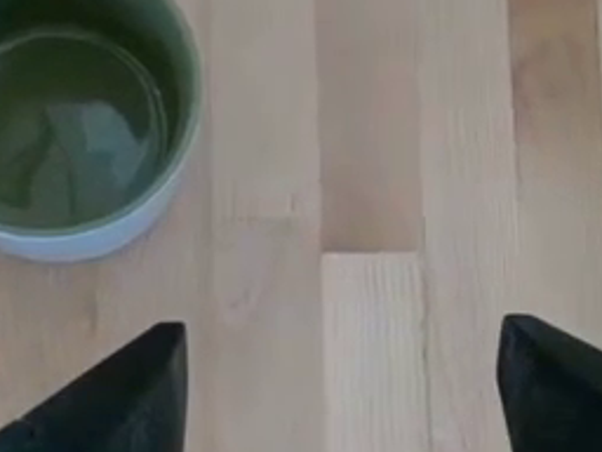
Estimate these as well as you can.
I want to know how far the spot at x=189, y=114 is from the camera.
23.1 centimetres.
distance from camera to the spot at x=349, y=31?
34.4 centimetres.
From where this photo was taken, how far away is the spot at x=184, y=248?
31.8 centimetres.
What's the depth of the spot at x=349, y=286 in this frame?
33.3 centimetres.
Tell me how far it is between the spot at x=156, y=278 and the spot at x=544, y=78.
20.3 centimetres.
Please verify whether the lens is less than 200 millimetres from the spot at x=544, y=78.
No.
